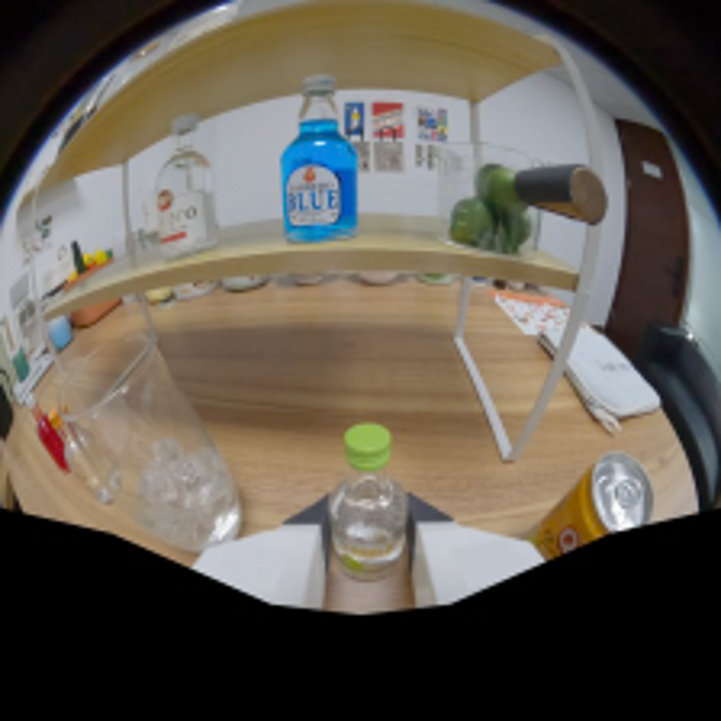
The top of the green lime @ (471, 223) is 18.2 cm above the table.
